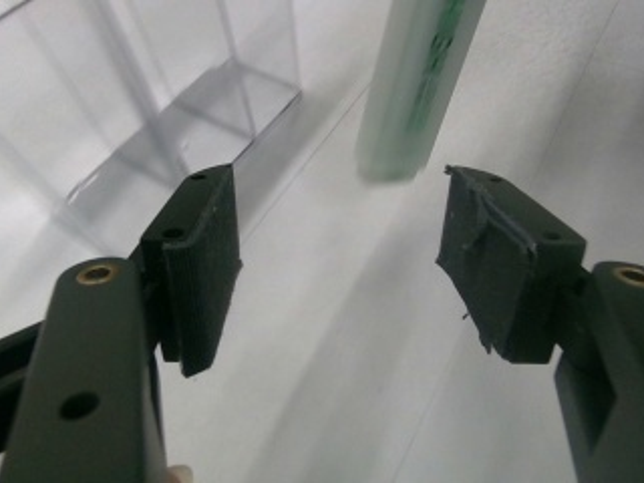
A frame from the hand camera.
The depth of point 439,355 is 0.154 m.
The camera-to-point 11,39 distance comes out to 0.102 m.
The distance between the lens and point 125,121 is 0.142 m.
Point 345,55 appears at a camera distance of 0.239 m.
